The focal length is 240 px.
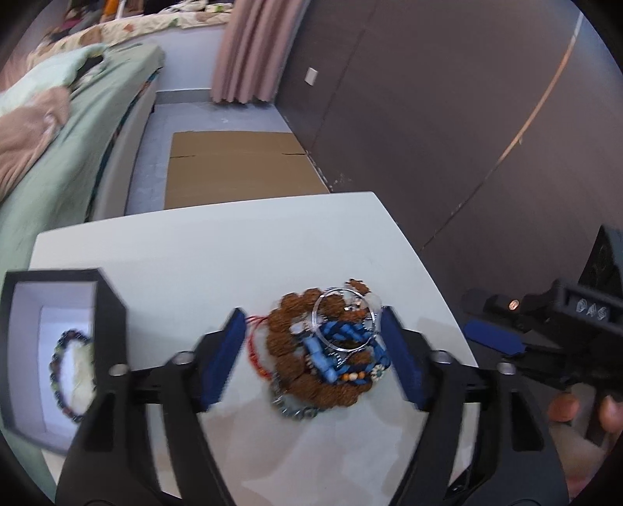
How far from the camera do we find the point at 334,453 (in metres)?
0.13

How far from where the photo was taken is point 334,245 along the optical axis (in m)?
0.25

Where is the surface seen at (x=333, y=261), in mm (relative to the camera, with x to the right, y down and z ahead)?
(22, 11, 238)

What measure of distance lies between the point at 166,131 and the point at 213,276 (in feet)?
4.07

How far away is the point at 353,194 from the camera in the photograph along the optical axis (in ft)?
1.03

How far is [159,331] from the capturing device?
5.76 inches

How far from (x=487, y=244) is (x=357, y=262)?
17.89 inches

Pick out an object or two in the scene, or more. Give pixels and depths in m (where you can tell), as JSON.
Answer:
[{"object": "dark wall", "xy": [428, 116], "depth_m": 0.559}, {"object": "green sheet", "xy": [58, 163]}, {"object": "black box", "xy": [51, 350]}, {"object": "white table", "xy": [218, 257], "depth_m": 0.200}, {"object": "silver bangle", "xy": [343, 319]}, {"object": "dark bead bracelet", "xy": [62, 374]}]

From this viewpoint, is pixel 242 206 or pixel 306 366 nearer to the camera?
pixel 306 366

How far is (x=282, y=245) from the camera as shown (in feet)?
0.76

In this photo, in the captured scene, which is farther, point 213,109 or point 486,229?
point 213,109

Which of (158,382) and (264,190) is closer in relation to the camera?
(158,382)

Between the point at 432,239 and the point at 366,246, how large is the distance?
1.544 ft

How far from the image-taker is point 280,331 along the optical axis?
161 mm

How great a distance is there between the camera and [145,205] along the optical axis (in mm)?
705

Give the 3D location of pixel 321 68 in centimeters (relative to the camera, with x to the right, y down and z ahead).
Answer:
(5.1, -90.8, 94.4)

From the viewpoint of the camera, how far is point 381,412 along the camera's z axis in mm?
161

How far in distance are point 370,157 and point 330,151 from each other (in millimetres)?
256
